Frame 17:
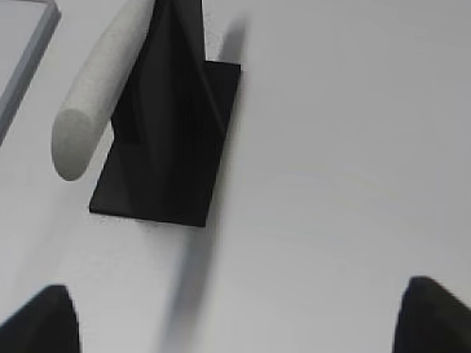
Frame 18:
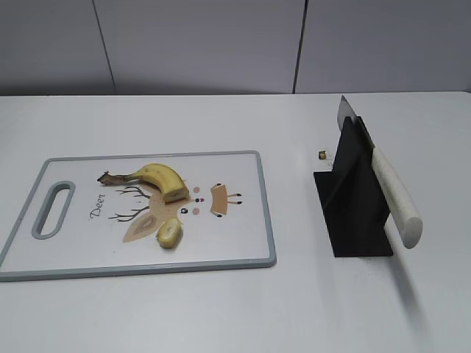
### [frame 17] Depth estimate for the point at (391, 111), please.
Depth: 0.478 meters.

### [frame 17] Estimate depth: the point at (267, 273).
Roughly 0.392 meters from the viewpoint.

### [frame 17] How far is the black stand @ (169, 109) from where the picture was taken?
0.401 meters.

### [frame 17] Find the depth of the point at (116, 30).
The depth is 0.311 meters.

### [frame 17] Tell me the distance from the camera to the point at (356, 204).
0.425 meters or so.

